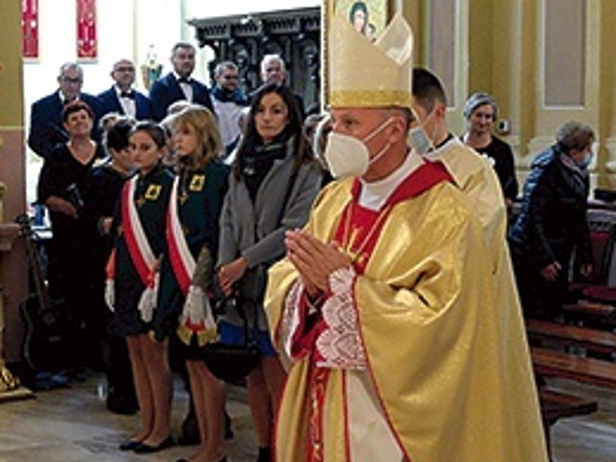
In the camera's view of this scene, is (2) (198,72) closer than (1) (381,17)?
No

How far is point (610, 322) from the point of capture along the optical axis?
8.35 m

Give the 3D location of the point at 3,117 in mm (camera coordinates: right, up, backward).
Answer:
(-1820, 674, -8963)

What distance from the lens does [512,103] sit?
11.0 metres

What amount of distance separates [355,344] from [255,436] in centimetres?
406

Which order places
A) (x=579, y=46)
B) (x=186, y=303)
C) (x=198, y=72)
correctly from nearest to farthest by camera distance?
(x=186, y=303), (x=579, y=46), (x=198, y=72)

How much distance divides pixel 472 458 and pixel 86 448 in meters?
3.91

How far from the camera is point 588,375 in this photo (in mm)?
7135

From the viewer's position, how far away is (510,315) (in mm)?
5040

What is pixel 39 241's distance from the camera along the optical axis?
9.27m

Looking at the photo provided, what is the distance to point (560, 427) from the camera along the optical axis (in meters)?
7.57

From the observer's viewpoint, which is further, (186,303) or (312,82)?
(312,82)

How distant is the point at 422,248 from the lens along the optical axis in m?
3.55

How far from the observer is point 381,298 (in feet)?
11.5

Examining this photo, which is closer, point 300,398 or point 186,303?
point 300,398

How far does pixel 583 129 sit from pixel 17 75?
339 centimetres

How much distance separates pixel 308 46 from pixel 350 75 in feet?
36.2

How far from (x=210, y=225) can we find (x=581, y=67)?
475 cm

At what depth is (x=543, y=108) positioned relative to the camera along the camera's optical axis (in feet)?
35.6

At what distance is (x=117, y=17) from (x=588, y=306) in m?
10.4

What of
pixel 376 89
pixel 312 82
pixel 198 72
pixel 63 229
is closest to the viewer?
pixel 376 89

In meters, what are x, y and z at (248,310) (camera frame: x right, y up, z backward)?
(-0.25, -0.34, -6.27)

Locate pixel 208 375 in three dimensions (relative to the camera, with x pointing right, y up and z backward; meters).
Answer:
(-0.46, -0.66, -6.73)
